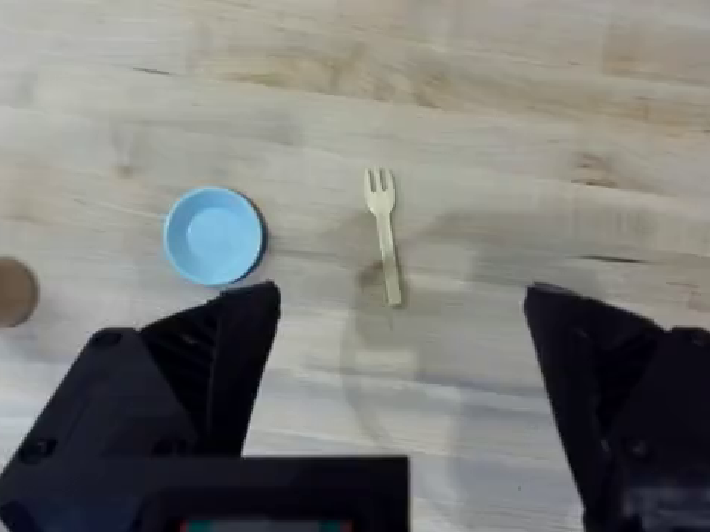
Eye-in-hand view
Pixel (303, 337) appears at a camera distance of 45.0 cm.
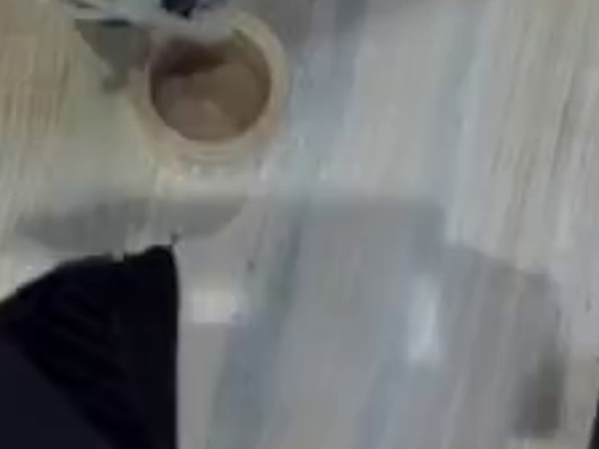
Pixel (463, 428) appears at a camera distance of 40.2 cm.
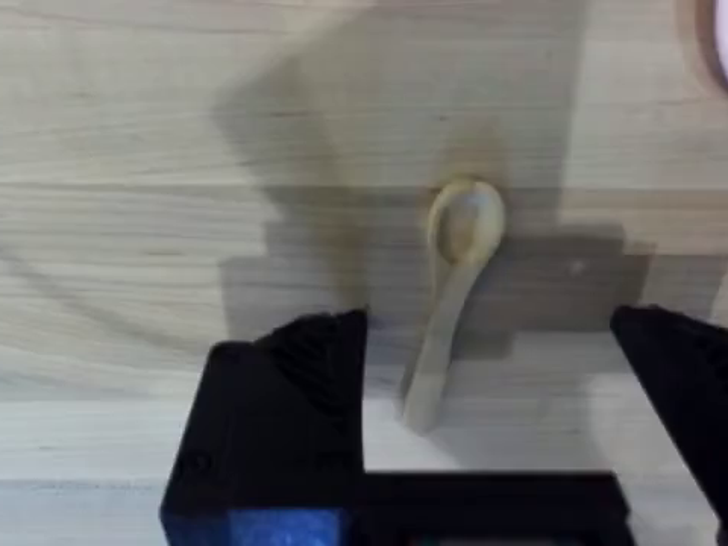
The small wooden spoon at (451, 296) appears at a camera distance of 19.5 cm.
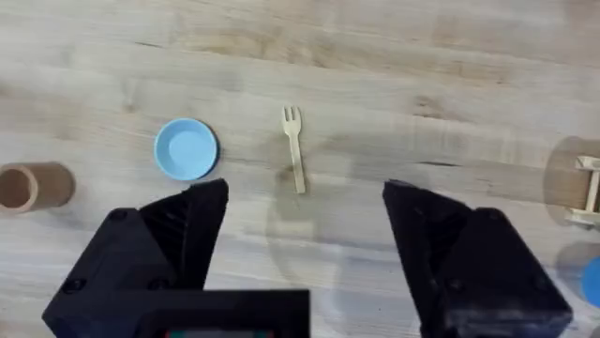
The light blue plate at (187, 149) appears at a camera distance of 43.8 cm.
